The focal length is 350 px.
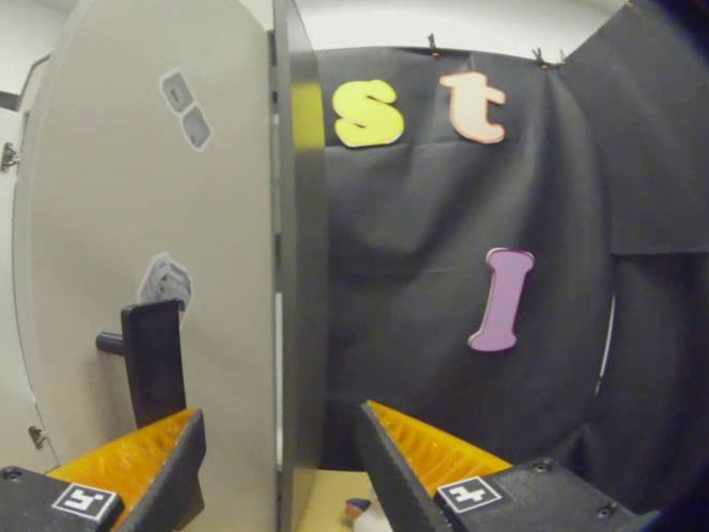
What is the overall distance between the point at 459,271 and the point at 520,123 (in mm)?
517

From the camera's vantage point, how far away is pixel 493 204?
0.815 meters

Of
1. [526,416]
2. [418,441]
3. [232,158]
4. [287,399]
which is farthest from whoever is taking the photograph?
[526,416]

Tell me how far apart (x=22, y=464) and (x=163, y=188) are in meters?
0.659

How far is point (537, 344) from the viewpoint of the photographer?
0.784 m

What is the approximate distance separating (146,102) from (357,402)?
0.884 metres

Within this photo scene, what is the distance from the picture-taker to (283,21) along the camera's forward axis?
305mm

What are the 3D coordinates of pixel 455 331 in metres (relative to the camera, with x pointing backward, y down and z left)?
(-0.820, 0.180, -0.263)

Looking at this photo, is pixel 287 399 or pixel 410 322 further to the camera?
pixel 410 322

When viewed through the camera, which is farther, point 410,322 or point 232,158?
point 410,322

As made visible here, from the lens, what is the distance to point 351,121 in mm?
875

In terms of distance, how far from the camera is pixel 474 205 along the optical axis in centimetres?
82.4

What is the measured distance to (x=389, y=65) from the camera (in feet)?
2.835

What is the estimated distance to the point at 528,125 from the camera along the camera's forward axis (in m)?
0.797

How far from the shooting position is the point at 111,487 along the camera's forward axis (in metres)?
0.059

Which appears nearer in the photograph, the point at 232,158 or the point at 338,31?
the point at 232,158

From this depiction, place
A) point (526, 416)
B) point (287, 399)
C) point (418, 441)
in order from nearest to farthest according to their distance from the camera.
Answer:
point (418, 441) < point (287, 399) < point (526, 416)

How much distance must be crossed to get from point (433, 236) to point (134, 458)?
81.8 cm

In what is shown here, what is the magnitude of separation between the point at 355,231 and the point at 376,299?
0.658 feet

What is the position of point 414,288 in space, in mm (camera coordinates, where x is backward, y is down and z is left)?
(-838, 63, -151)

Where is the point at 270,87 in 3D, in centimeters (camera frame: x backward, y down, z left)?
(-30.8, -21.7, 7.6)

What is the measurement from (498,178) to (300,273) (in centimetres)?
71.3

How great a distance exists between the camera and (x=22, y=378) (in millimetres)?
336
